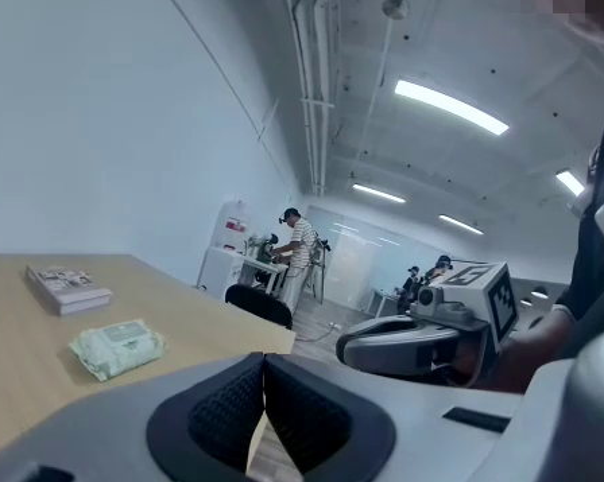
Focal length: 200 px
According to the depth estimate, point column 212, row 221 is 5.6 feet from the camera.
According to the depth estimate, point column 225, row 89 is 4.3 feet from the camera.
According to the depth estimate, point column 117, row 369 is 0.8 feet from the camera.
